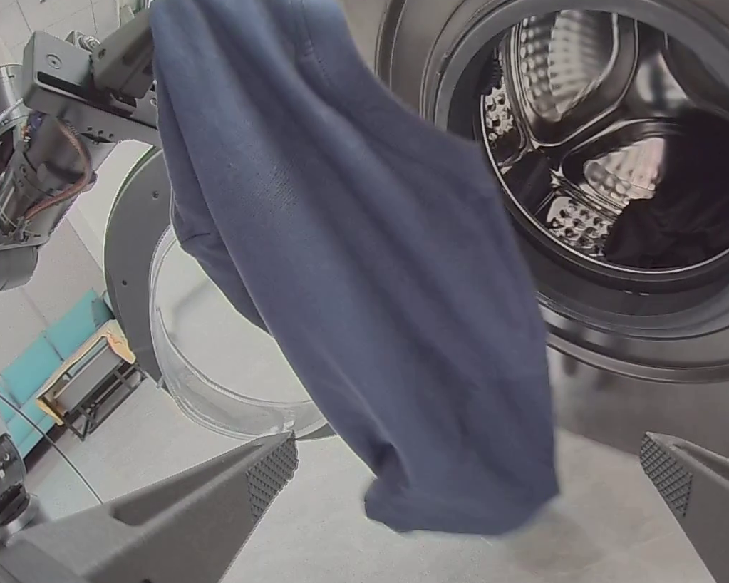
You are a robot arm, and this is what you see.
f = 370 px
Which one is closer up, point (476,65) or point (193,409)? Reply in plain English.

Depth-wise, of point (476,65) and point (193,409), the nearer is point (476,65).

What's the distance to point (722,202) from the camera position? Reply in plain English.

The distance between the lens and point (722,202) is 0.257 m.

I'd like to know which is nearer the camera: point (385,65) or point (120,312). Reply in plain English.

Between point (120,312) and point (385,65), the nearer to the camera turns out to be point (385,65).

